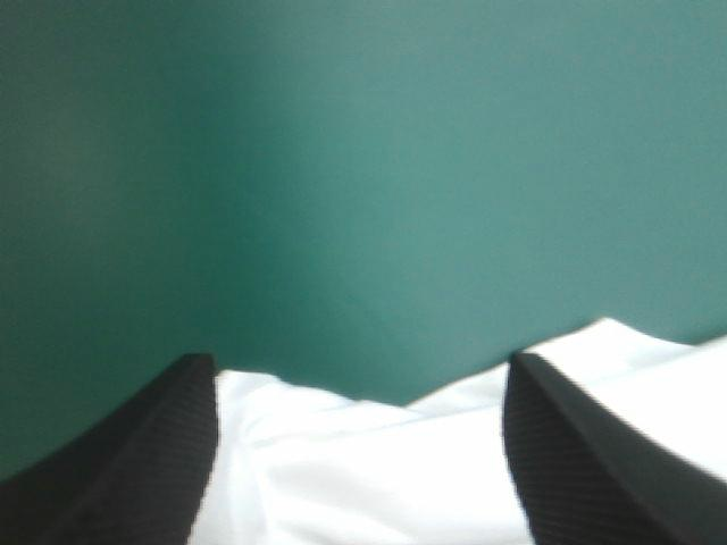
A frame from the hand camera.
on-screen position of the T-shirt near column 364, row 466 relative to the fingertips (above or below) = below
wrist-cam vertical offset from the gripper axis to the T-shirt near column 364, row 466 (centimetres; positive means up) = -10.3
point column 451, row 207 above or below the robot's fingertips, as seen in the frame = above
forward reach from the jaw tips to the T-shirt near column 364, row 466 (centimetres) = 9.2
